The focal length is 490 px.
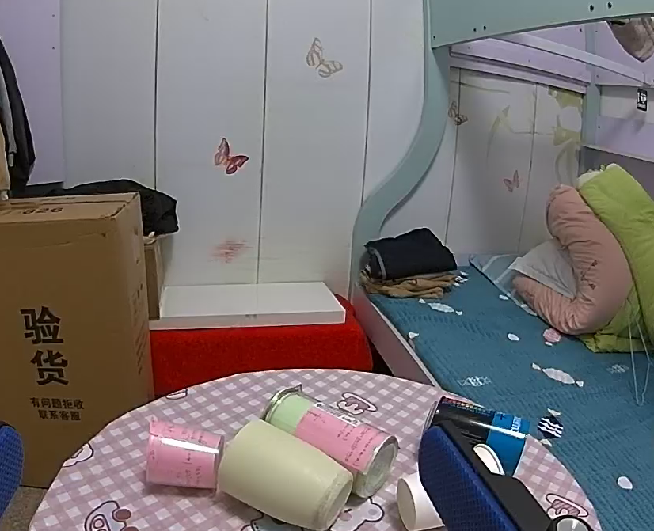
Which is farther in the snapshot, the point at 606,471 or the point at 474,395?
the point at 474,395

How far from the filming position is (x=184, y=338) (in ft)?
4.837

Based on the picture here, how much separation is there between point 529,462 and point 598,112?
2089 millimetres

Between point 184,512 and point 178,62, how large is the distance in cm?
156.9

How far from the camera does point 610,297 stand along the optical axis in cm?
139.3

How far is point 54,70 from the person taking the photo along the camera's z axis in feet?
4.598

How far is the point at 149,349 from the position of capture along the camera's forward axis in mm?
1362

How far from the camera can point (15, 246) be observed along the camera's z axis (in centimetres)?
95.4

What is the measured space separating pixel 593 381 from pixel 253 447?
3.943 feet

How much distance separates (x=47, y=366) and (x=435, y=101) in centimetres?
164.7

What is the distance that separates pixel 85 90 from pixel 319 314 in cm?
115.7

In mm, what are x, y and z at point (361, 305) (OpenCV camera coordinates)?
(134, 152, 1865)

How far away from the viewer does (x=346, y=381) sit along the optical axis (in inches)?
25.85

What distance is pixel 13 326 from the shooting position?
1015mm

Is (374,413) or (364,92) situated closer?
(374,413)

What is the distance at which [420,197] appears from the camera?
195.6cm

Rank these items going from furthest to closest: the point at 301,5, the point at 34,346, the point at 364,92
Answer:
the point at 364,92, the point at 301,5, the point at 34,346

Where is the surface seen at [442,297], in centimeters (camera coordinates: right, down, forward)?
(42.8, 11.1, 176.2)

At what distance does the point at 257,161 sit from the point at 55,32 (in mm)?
883

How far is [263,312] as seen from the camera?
64.09 inches

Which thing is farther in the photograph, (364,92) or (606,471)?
(364,92)

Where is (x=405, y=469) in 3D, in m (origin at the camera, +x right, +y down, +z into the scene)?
(0.093, 0.216, 0.490)

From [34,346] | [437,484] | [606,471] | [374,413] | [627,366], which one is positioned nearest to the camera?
[437,484]
